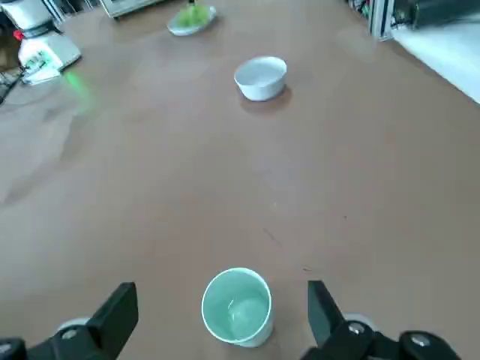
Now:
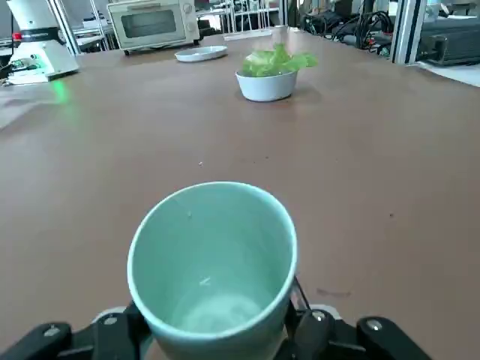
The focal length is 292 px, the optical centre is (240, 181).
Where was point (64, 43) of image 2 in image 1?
[60, 30]
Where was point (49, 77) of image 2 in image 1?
[61, 70]
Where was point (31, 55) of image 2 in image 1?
[39, 53]
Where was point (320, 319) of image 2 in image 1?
on the gripper
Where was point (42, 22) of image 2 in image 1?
[38, 18]
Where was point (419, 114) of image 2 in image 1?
[380, 111]
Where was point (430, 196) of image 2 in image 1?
[371, 198]
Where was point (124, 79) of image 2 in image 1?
[131, 68]
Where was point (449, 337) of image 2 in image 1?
[360, 287]
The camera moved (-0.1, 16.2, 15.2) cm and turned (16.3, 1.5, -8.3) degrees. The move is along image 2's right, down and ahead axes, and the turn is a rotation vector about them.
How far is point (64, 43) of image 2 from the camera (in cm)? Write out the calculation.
Same point in image 1: (60, 30)
Lens distortion: small
Without the rotation = (60, 30) rotated by (-16.3, -1.5, 8.3) degrees = (85, 101)
Disparity in y = 101 - 43 = 58 px
Pixels from centre = 101 - 181 = -80 px
Depth = (focal length · move down - pixels from centre · move ahead) / disparity = (292 · 16.2 - (-80) · 15.2) / 58 = (4730.4 - (-1216)) / 58 = 5946.4 / 58 = 102.5 cm
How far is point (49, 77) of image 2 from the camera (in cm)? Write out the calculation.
Same point in image 1: (61, 70)
Lens distortion: small
Without the rotation = (61, 70) rotated by (-16.3, -1.5, 8.3) degrees = (75, 134)
Disparity in y = 134 - 77 = 57 px
Pixels from centre = 134 - 181 = -47 px
Depth = (focal length · move down - pixels from centre · move ahead) / disparity = (292 · 16.2 - (-47) · 15.2) / 57 = (4730.4 - (-714.4)) / 57 = 5444.8 / 57 = 95.5 cm
